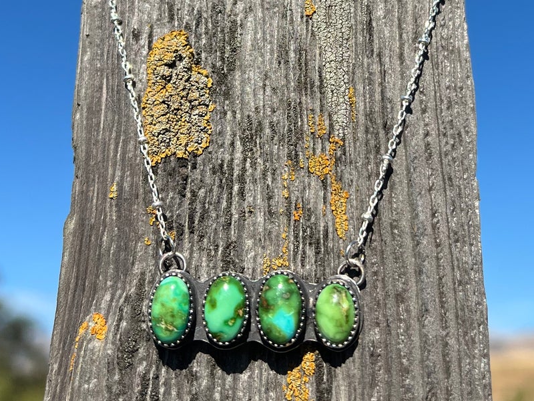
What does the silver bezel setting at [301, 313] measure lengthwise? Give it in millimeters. ~16 millimetres
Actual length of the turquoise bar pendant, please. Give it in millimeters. ~41 millimetres
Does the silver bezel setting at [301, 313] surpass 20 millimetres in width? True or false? false
